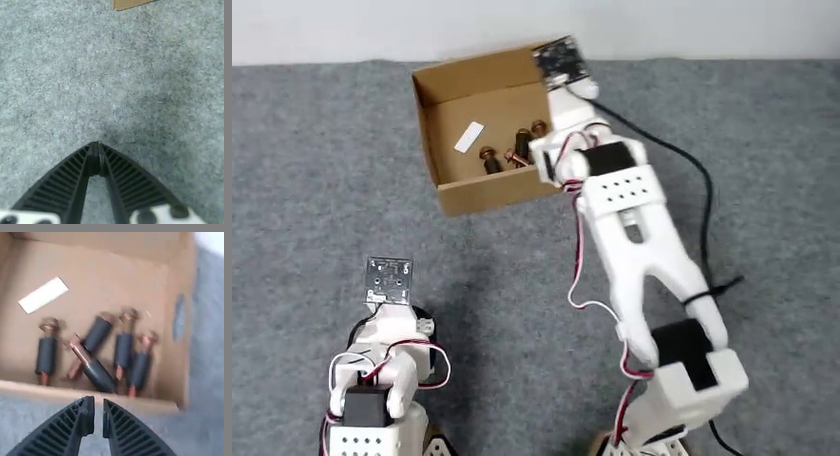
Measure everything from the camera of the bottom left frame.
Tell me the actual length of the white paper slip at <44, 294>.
approx. 2.1 in
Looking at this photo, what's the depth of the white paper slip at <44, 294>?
approx. 10.5 in
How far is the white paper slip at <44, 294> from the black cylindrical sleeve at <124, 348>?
approx. 4.2 in
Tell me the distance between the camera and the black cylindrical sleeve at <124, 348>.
approx. 9.5 in
